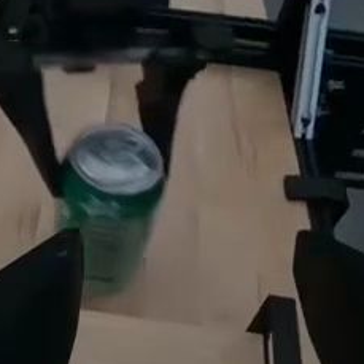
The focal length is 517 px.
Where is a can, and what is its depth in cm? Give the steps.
Position in the image: (111, 204)
Edge pixels: (59, 203), (153, 215)
Span in pixels = sqrt((153 - 59)^2 + (215 - 203)^2) = 95 px
Physical span ≈ 5.5 cm
Distance from the camera = focal length * physical span / span in pixels = 517 * 5.5 / 95 = 29.9 cm
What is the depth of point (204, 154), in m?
0.505
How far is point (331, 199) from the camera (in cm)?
47.6
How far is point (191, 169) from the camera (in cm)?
49.1
